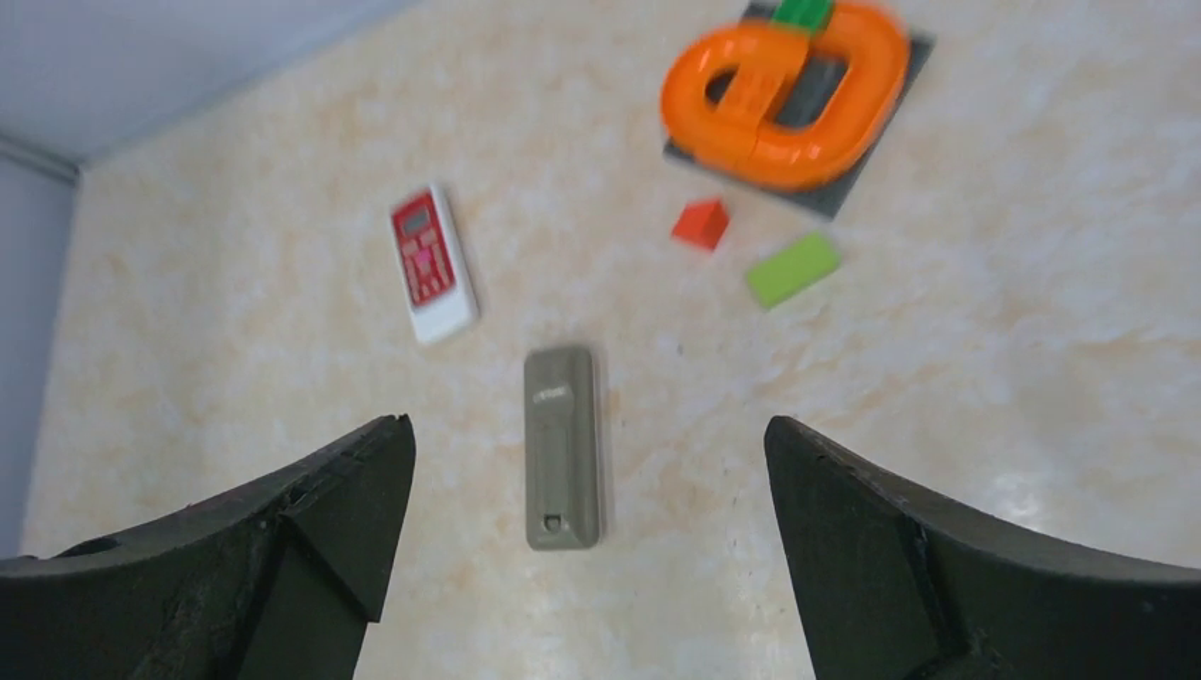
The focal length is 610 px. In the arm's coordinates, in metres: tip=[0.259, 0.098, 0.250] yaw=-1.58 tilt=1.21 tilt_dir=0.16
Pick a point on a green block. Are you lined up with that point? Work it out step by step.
Green block: at (793, 268)
Spot straight below the gripper: (756, 493)
Gap right in the picture ≈ 0.035 m
Gap up in the picture ≈ 0.130 m
Picture right, in the arm's axes = (cos(yaw), sin(yaw)) = (cos(-1.58), sin(-1.58)) = (-0.009, -1.000)
Picture up, in the arm's axes = (-sin(yaw), cos(yaw)) = (1.000, -0.009)
Move = gap right × picture right + gap up × picture up = 0.035 × (-0.009, -1.000) + 0.130 × (1.000, -0.009) = (0.130, -0.036) m
New position = tip + move = (0.259, 0.098) + (0.130, -0.036) = (0.389, 0.062) m
Distance to move = √(0.130² + (-0.036)²) = 0.135 m
Lined up (within 0.02 m)? 0.135 ≥ 0.02, so no
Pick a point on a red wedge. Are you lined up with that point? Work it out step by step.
Red wedge: at (700, 221)
Spot straight below the gripper: (756, 493)
Gap right in the picture ≈ -0.019 m
Gap up in the picture ≈ 0.168 m
Picture right, in the arm's axes = (cos(yaw), sin(yaw)) = (cos(-1.58), sin(-1.58)) = (-0.009, -1.000)
Picture up, in the arm's axes = (-sin(yaw), cos(yaw)) = (1.000, -0.009)
Move = gap right × picture right + gap up × picture up = -0.019 × (-0.009, -1.000) + 0.168 × (1.000, -0.009) = (0.168, 0.017) m
New position = tip + move = (0.259, 0.098) + (0.168, 0.017) = (0.427, 0.115) m
Distance to move = √(0.168² + 0.017²) = 0.169 m
Lined up (within 0.02 m)? 0.169 ≥ 0.02, so no
